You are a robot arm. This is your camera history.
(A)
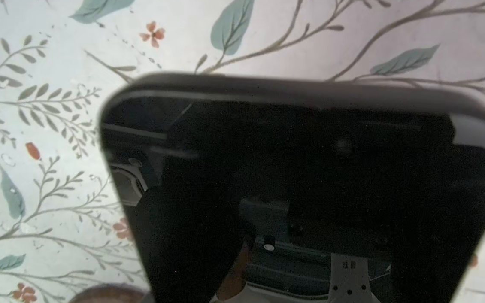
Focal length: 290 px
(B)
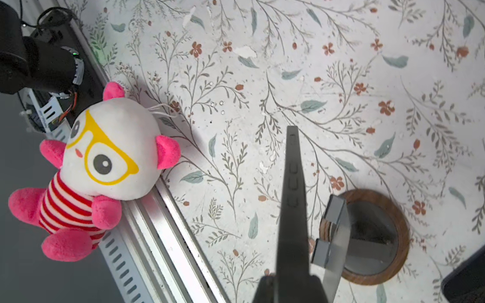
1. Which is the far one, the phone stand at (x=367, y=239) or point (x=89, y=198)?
Point (x=89, y=198).
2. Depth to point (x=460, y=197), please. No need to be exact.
Approx. 10 inches.
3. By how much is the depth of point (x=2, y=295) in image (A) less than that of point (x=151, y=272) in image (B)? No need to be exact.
8 inches.
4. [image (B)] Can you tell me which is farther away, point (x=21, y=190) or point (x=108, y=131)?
Point (x=21, y=190).
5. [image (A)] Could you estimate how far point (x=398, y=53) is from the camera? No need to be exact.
Approx. 4 inches.
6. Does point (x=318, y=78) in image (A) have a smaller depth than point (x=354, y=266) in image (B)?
Yes.
